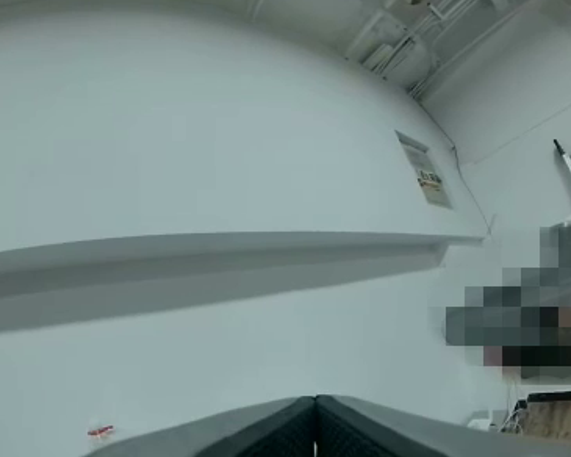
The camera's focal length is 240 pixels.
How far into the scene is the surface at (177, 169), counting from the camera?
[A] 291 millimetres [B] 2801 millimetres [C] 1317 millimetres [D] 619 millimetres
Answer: [D] 619 millimetres
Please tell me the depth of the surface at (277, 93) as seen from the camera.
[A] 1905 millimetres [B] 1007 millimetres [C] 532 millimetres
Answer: [B] 1007 millimetres
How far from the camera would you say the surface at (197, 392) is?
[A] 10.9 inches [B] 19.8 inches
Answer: [B] 19.8 inches
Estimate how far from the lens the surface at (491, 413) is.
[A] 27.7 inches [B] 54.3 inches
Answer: [A] 27.7 inches
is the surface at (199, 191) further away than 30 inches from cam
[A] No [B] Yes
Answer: [A] No
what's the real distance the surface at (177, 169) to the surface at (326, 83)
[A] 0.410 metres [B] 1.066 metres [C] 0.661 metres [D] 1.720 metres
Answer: [B] 1.066 metres
